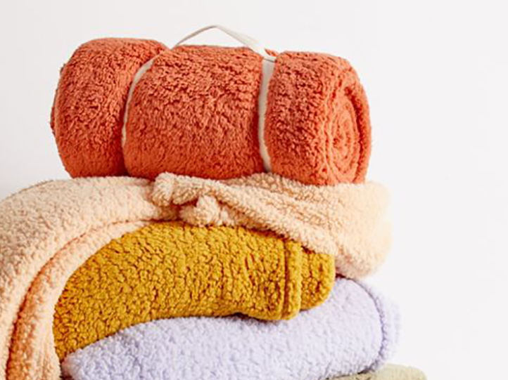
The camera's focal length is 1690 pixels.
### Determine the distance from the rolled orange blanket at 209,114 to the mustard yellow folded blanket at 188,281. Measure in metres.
0.27 meters

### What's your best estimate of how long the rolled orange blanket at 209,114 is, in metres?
0.44 meters

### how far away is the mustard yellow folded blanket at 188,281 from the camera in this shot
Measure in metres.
2.23 meters

